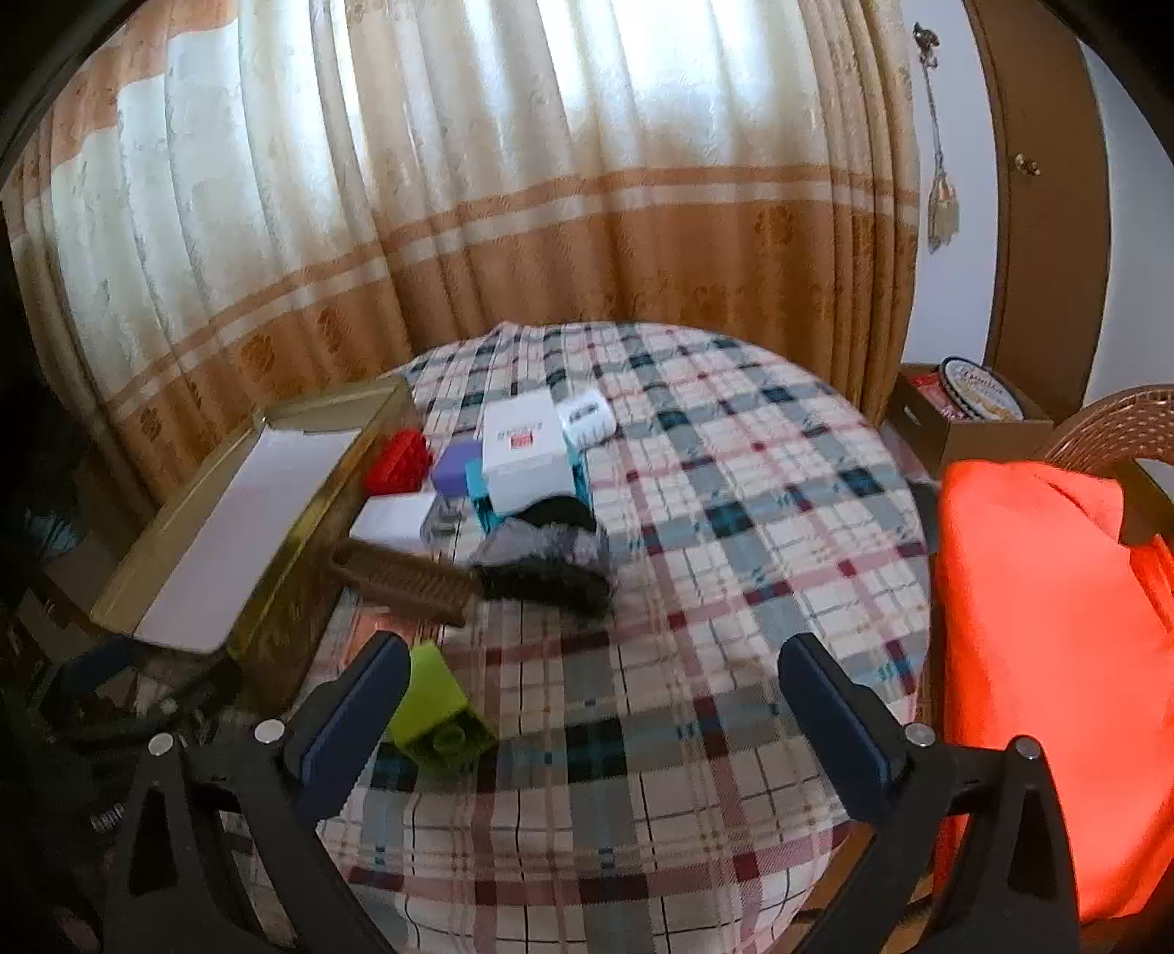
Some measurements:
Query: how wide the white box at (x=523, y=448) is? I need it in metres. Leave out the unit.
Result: 0.040
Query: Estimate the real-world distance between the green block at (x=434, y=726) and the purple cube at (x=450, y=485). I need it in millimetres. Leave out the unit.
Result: 174
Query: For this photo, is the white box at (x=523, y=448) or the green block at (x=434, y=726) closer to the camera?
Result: green block
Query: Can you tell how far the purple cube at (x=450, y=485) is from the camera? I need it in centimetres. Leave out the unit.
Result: 28.0
